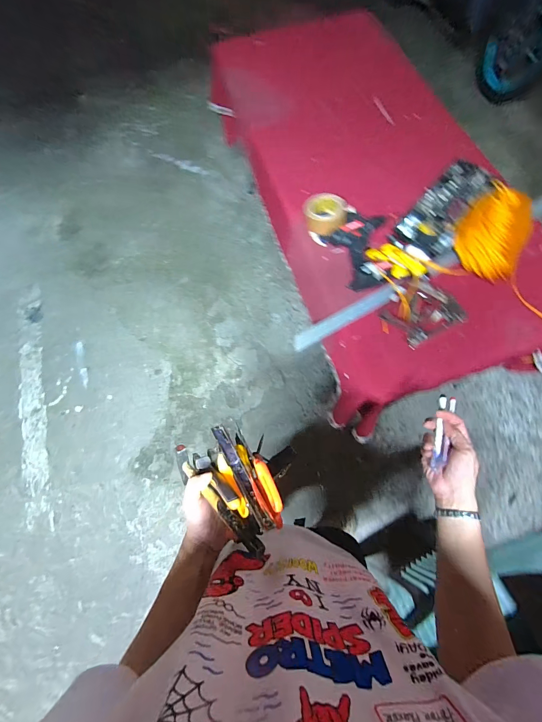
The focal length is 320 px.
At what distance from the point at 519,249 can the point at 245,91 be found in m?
1.21

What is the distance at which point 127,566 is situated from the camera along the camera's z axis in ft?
4.36

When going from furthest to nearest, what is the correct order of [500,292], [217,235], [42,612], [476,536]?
1. [217,235]
2. [42,612]
3. [500,292]
4. [476,536]

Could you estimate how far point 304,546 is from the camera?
50.0 cm

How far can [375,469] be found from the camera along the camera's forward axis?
4.597ft

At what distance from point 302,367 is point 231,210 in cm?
106.3

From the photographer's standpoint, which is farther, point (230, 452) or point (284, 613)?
point (230, 452)

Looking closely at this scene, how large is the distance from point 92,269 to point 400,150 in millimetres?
1658

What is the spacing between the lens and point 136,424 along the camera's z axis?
1.52 metres

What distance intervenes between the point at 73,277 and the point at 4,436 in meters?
0.87

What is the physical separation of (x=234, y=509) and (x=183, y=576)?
11.9cm

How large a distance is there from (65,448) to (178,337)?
70.8 cm

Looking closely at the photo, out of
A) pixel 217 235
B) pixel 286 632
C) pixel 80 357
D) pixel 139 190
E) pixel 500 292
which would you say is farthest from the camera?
pixel 139 190

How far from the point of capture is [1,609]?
131.5cm

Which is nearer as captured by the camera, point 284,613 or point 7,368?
point 284,613

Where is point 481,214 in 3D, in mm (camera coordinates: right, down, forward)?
(541, -377, 782)

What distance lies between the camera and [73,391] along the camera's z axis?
1568 mm

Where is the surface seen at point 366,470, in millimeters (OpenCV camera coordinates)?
(429, 485, 1404)

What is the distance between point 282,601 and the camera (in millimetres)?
340

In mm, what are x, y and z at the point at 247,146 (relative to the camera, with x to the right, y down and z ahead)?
(-99, -917, 1334)

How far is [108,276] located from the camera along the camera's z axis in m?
1.80

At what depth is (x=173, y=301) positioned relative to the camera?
1.70m

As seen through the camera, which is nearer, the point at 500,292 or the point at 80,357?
the point at 500,292
